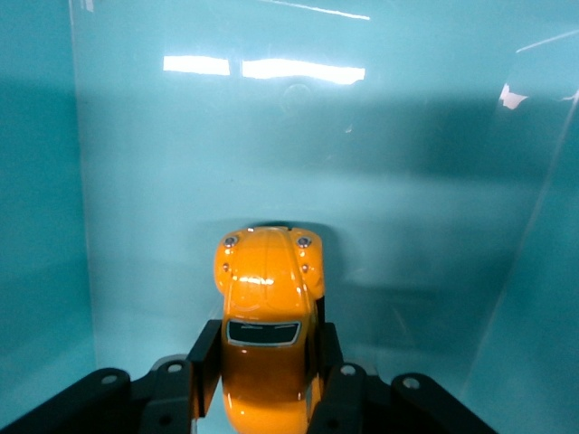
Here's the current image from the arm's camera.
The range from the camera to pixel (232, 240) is 5.8 in.
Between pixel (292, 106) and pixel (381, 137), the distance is 1.6 in.
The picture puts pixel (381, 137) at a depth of 6.1 in.
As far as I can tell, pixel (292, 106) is 6.1 in from the camera.
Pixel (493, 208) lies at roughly 6.1 in from the camera.
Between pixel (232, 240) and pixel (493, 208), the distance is 4.5 in.
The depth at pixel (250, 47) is 6.0 in.
